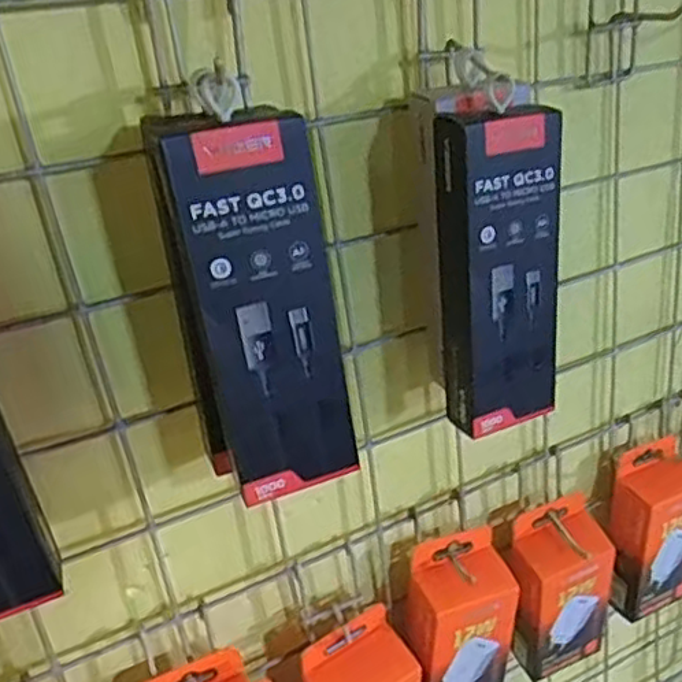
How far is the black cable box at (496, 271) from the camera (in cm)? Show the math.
Opposite edges: (496, 111), (496, 431)
True span ~ 15.0 cm
Apparent span = 431 - 111 = 320 px
Focal length ~ 770 px
Depth = focal length * true span / apparent span = 770 * 15.0 / 320 = 36.1 cm
